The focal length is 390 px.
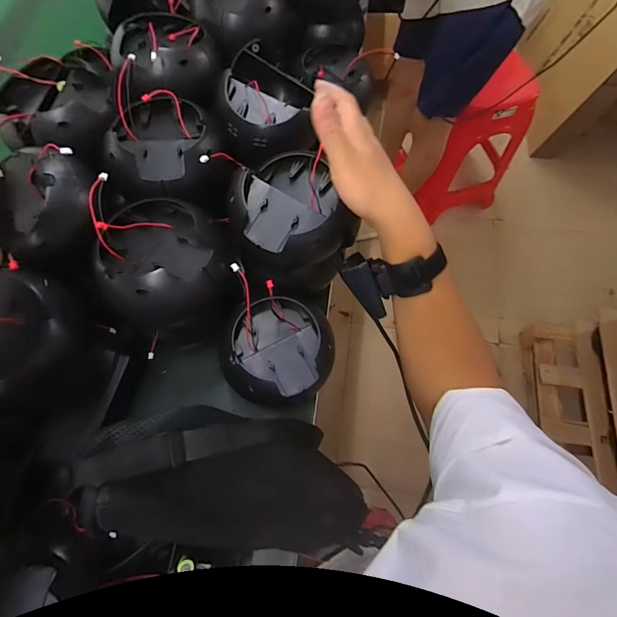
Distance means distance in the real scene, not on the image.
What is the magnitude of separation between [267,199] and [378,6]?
1603 millimetres

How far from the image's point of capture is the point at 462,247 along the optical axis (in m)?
1.522

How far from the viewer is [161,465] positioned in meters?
0.307

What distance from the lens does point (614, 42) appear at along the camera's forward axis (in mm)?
1238

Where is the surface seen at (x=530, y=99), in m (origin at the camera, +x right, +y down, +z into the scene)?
(0.618, -0.584, 1.100)

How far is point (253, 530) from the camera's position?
1.124 feet

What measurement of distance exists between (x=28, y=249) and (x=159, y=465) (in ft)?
0.800

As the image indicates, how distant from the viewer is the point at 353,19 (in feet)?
2.106

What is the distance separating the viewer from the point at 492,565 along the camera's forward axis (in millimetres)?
235

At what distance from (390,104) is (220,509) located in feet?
4.103

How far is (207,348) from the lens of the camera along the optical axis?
0.497 m

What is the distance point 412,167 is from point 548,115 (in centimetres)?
80.4

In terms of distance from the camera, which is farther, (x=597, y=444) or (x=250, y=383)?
(x=597, y=444)

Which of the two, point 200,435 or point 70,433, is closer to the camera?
point 200,435

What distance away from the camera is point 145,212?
0.403 meters

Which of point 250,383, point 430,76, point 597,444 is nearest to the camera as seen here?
point 250,383

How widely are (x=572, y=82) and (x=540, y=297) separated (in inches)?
30.67

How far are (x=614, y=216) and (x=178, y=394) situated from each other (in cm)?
156.9

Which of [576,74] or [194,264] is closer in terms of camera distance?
[194,264]

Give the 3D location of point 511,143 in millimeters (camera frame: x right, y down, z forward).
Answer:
(648, -526, 1260)

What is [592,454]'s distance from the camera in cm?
102.4

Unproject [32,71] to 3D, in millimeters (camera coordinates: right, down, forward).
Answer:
(-332, -285, 475)

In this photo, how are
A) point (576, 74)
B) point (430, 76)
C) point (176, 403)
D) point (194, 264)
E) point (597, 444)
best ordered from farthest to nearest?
point (576, 74) > point (597, 444) > point (430, 76) > point (176, 403) > point (194, 264)
